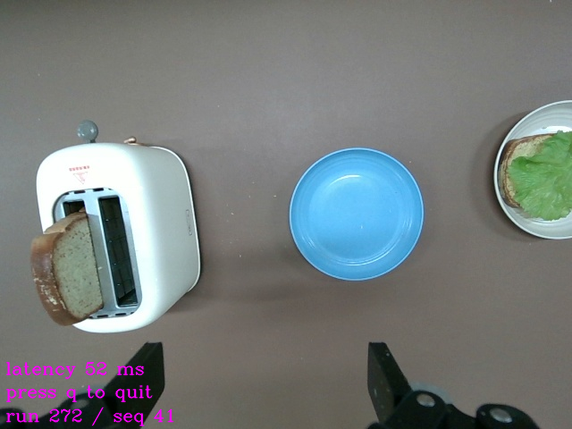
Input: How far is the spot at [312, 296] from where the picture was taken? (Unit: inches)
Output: 22.0
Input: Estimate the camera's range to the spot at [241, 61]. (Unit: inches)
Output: 20.3
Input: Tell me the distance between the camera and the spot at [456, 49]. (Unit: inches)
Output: 19.8
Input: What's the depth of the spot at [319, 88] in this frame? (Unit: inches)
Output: 20.3
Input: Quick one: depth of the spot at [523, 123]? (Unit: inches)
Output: 19.7
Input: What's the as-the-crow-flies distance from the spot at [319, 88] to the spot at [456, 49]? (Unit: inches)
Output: 8.1
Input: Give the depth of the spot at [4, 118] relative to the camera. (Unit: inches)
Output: 21.2
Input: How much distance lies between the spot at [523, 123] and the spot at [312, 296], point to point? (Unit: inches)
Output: 16.0
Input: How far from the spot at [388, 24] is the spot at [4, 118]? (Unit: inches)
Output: 23.8
